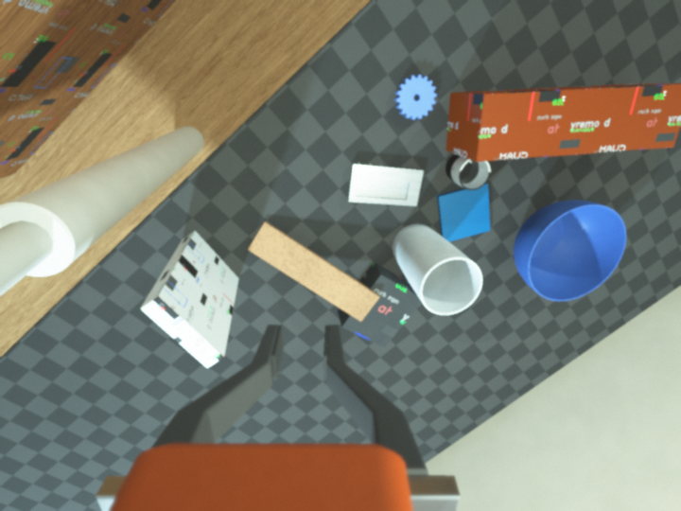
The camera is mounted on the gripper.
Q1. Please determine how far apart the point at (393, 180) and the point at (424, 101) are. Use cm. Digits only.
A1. 9.6

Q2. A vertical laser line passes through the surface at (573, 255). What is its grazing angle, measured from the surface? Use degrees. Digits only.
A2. 35

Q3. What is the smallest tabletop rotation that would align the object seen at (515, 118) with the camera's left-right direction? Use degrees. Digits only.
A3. 2

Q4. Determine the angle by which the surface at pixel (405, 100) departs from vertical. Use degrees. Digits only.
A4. 89

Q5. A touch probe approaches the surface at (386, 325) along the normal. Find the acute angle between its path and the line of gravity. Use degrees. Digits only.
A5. 0

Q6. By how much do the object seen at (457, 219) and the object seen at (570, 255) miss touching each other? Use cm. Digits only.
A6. 3.5

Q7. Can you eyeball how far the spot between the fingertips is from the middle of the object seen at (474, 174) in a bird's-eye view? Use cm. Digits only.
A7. 22.4

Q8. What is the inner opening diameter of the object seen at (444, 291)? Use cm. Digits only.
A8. 6.8

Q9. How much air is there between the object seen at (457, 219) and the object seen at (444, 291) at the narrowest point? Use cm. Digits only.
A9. 0.8

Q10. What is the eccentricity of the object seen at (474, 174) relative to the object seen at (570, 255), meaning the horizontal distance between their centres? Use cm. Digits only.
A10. 17.6

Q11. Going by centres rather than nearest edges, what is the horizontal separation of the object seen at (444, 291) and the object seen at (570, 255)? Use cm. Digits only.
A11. 19.3

